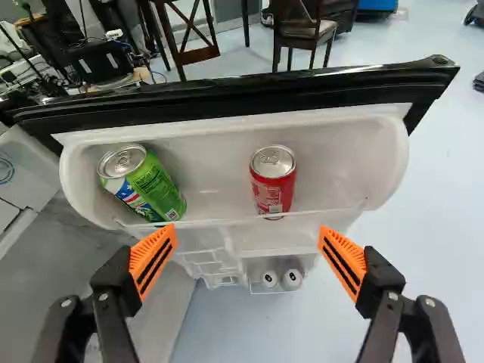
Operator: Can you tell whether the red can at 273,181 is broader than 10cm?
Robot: Nope.
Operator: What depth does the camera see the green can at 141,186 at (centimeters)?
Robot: 20.1
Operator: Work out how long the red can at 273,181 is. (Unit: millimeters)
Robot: 89
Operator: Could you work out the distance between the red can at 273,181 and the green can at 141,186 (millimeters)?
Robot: 146
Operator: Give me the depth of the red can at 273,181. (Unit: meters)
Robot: 0.199
